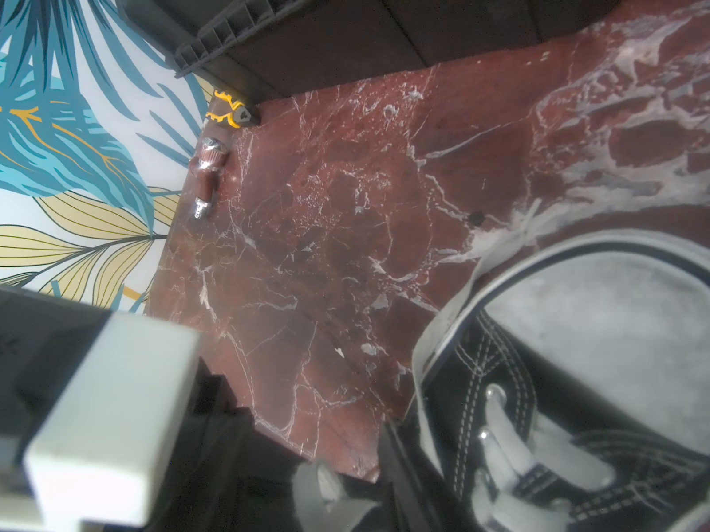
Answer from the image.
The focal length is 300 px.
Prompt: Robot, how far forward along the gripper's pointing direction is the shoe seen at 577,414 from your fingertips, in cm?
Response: 0.8 centimetres

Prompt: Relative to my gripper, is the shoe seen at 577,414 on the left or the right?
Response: right

